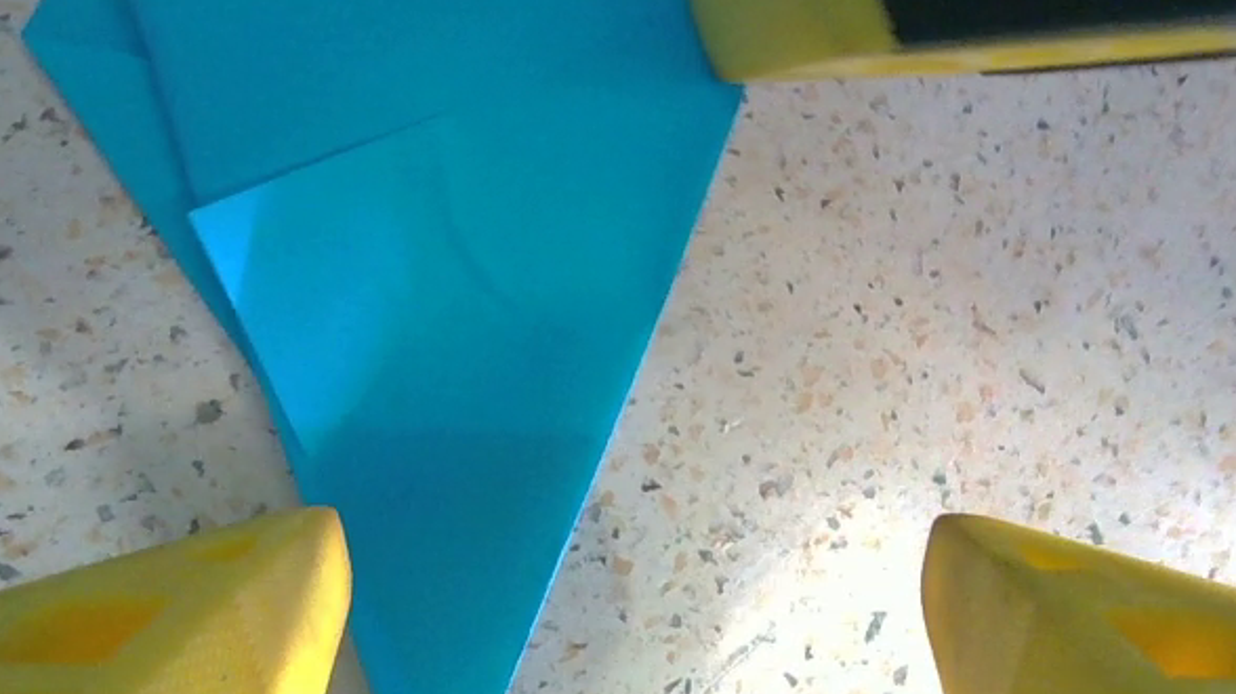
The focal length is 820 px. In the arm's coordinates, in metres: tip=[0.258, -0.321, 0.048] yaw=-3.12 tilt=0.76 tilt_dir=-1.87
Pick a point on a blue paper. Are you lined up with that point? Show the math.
Blue paper: pixel (362, 17)
Where the gripper would land if lowered straight down: (571, 533)
Error right in the picture ≈ -0.036 m
Error up in the picture ≈ 0.080 m
Picture right, in the arm's axes = (cos(yaw), sin(yaw)) = (cos(-3.12), sin(-3.12)) = (-1.000, -0.022)
Picture up, in the arm's axes = (-sin(yaw), cos(yaw)) = (0.022, -1.000)
Move = error right × picture right + error up × picture up = -0.036 × (-1.000, -0.022) + 0.080 × (0.022, -1.000) = (0.038, -0.079) m
Goal = tip + move = (0.258, -0.321) + (0.038, -0.079) = (0.296, -0.400) m
Length of the move = √(0.038² + (-0.079)²) = 0.088 m
Lined up (within 0.02 m)? 0.088 ≥ 0.02, so no
